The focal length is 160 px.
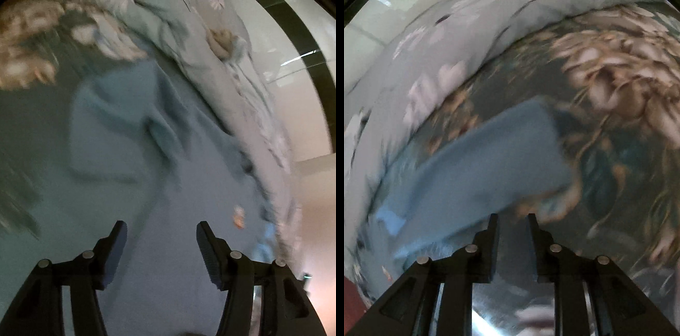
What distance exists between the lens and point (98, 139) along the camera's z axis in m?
0.166

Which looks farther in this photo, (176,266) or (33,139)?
(176,266)

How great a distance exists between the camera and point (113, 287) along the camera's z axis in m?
0.133

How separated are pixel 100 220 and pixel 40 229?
0.221ft

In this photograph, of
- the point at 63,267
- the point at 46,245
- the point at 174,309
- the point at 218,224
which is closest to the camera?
the point at 63,267

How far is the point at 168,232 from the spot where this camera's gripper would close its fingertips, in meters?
0.077

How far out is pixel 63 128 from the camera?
14.9 centimetres

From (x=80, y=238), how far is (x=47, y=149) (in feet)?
0.328

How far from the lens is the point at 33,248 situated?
99mm

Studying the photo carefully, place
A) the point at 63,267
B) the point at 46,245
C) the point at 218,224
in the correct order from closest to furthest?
the point at 63,267 → the point at 46,245 → the point at 218,224

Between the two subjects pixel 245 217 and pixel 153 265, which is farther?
pixel 245 217

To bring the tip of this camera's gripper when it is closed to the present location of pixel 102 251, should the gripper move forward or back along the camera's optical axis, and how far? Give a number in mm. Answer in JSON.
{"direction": "back", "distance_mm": 55}

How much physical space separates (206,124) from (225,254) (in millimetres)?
254

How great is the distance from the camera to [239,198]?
316mm

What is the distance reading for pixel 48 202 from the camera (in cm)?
12.3

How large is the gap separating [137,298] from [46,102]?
0.265m

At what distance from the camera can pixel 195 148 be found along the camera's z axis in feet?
0.856

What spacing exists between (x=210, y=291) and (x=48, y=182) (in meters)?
0.296

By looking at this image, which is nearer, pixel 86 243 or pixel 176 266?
pixel 86 243

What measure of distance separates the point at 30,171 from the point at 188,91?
0.333 m

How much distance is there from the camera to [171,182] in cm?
21.4

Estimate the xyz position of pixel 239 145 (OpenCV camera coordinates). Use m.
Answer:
(0.165, -0.052, 0.339)

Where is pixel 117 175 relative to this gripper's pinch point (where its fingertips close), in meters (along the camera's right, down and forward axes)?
(-0.049, -0.036, 0.046)

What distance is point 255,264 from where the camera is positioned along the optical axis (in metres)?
0.068

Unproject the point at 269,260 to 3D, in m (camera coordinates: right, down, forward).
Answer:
(0.360, 0.308, 0.399)

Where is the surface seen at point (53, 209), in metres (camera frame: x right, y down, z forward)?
(-0.113, 0.040, 0.124)

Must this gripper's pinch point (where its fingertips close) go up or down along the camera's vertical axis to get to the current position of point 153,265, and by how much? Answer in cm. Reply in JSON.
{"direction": "down", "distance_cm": 7.5}
